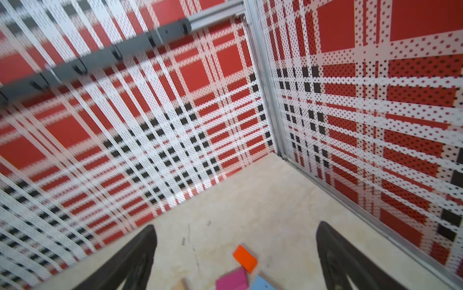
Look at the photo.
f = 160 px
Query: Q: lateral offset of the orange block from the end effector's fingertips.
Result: Right 1.7 cm.
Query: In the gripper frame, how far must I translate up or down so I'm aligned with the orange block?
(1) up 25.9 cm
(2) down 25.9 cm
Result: (2)
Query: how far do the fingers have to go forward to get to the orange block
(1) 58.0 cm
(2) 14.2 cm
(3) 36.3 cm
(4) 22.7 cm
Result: (2)
